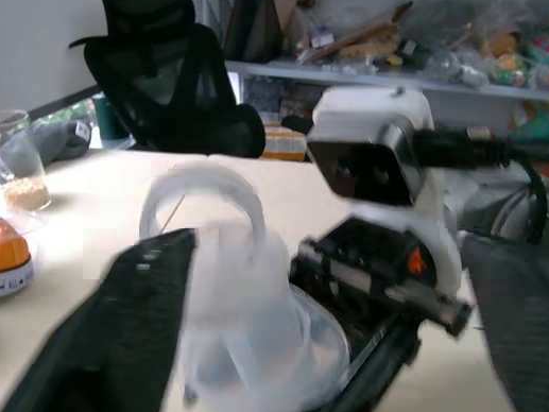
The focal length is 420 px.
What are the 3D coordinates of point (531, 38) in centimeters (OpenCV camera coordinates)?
(90.9, -59.3, 144.4)

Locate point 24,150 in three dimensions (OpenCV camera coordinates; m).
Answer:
(-0.323, -0.072, 0.549)

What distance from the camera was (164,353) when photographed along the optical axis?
3.20 inches

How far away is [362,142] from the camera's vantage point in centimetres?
15.9

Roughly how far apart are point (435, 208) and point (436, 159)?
0.034 m

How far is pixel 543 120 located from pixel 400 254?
166.8cm

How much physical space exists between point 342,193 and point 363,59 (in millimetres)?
1478

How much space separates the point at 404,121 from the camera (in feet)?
0.513

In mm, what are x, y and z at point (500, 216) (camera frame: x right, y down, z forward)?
(137, 6, 247)

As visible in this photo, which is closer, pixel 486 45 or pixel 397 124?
pixel 397 124

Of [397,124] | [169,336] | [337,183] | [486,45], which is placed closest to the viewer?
[169,336]

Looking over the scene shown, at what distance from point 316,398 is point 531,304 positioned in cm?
8.3

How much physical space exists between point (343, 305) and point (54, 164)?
2.146 ft

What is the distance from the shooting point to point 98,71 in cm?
113.9

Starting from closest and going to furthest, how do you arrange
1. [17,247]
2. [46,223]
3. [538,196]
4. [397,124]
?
[397,124]
[538,196]
[17,247]
[46,223]

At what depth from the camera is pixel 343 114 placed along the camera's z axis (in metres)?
0.171

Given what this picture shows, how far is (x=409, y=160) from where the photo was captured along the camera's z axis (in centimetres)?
15.9

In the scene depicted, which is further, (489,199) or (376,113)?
(489,199)

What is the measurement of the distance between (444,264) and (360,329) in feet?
0.168

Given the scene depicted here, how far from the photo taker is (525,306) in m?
0.074

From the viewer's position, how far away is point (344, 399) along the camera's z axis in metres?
0.134

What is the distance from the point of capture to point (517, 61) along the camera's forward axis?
1.420 meters

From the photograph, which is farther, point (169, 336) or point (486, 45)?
point (486, 45)
